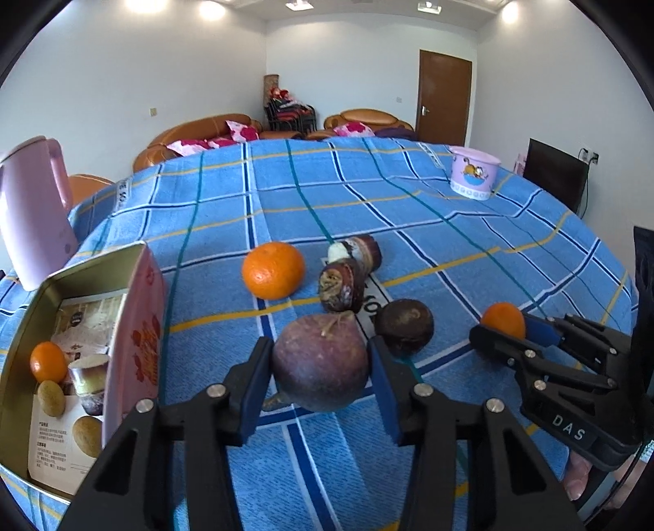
Which sits closer to the camera, the spot at (x=405, y=128) or the spot at (x=329, y=379), in this frame? Answer in a sentence. Between the spot at (x=329, y=379) and the spot at (x=405, y=128), the nearer to the camera turns out to be the spot at (x=329, y=379).
The spot at (x=230, y=141) from the spot at (x=405, y=128), distance? Answer in a sentence. The direct distance between the spot at (x=230, y=141) and the spot at (x=405, y=128) works out to 2417 millimeters.
Measure the straight-line distance from the spot at (x=155, y=282) to the spot at (x=329, y=379). Answer in a sentence. The straight-line distance between the spot at (x=155, y=282) and the spot at (x=329, y=379) is 157 millimeters.
The spot at (x=155, y=282) vs the spot at (x=498, y=261), which is nearer the lens? Answer in a sentence. Depth-wise, of the spot at (x=155, y=282) and the spot at (x=498, y=261), the nearer is the spot at (x=155, y=282).
Is the camera closer to the spot at (x=230, y=141) than to the spot at (x=383, y=229)? Return a boolean. False
the depth at the spot at (x=412, y=217)? Answer in a sentence. As far as I can tell, the spot at (x=412, y=217) is 290 millimeters from the camera.
How far would I have to move to get from the spot at (x=412, y=217) to the spot at (x=383, y=229) in a straight line? Reply in plain English. Straight-line distance, the spot at (x=412, y=217) to the spot at (x=383, y=229): 55 millimeters.
